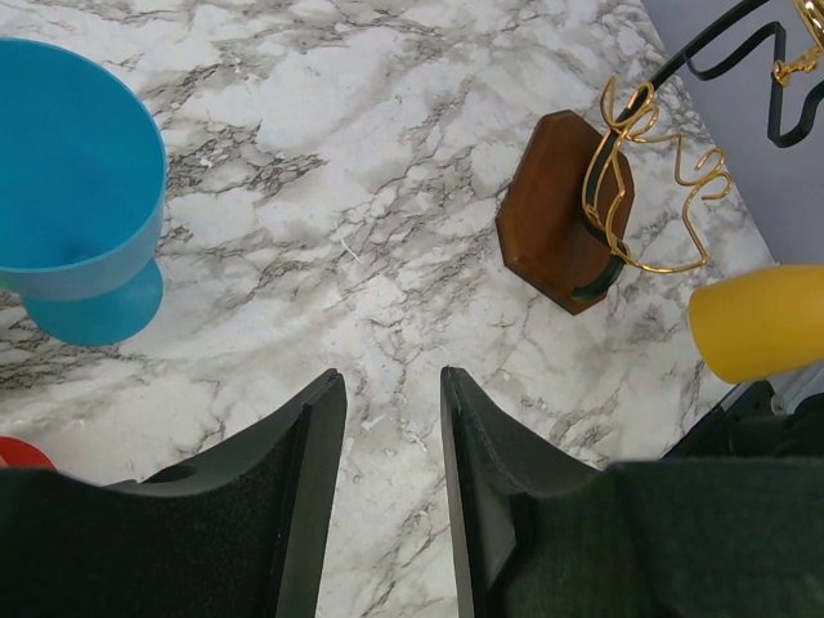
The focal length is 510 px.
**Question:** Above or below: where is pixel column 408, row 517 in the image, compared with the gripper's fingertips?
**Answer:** Below.

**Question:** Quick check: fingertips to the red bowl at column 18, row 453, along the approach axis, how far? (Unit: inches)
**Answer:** 1.5 in.

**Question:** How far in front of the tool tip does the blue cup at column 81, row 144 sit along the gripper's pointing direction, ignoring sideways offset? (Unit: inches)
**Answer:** 4.7 in.

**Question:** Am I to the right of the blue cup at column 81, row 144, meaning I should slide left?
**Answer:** Yes.

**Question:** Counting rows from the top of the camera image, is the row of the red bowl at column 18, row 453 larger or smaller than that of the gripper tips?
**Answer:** Larger.

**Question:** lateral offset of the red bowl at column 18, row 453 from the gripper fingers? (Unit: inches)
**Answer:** 8.3 in to the left.

